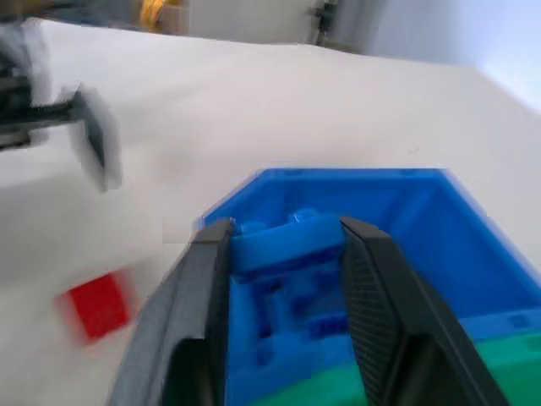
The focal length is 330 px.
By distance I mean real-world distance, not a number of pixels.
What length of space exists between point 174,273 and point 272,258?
0.098 ft

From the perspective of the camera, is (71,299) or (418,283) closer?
(418,283)

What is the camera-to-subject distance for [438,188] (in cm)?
22.7

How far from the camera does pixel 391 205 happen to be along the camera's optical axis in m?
0.23

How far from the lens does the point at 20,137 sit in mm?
208

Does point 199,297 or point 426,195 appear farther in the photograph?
point 426,195

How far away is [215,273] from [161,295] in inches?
0.45

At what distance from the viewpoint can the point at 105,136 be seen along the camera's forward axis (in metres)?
0.20

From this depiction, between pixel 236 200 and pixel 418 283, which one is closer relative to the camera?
pixel 418 283

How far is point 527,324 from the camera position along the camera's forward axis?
0.15 m

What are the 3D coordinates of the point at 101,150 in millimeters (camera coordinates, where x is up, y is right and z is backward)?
(30, -96, -195)

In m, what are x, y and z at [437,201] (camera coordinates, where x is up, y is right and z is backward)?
(0.000, 0.118, -0.228)

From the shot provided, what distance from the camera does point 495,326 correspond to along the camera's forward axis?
0.14 m

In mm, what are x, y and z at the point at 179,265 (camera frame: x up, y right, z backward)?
(-14, -18, -72)

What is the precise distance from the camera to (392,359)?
0.06 metres

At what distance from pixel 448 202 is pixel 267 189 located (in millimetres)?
124

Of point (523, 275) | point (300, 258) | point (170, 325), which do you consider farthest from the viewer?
point (523, 275)

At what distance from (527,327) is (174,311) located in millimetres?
160

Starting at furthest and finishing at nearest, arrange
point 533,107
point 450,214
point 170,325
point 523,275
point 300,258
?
point 533,107, point 450,214, point 523,275, point 300,258, point 170,325

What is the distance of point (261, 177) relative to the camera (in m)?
0.19

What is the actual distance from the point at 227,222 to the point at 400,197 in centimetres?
17.1

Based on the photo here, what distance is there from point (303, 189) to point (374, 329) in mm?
139

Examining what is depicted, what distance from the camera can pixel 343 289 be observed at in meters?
0.09
